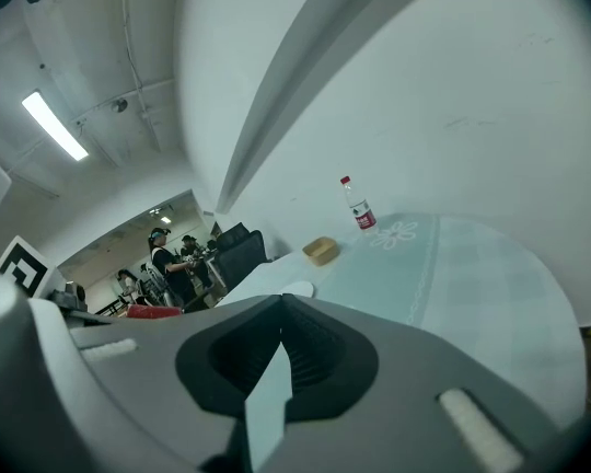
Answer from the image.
At what distance from the camera does point [199, 104] appear?

103.0 centimeters

In this image, which is closer: point [286, 117] or point [405, 242]?

Point [405, 242]

Let me know the depth of point [271, 230].

168.9 centimeters

need distance point [182, 217] to point [345, 163]

495.1 centimeters

Quick one: point [308, 242] or point [182, 217], which is farther out from the camera?

Point [182, 217]

Depth of point [345, 163] from the viewer?

66.2 centimeters

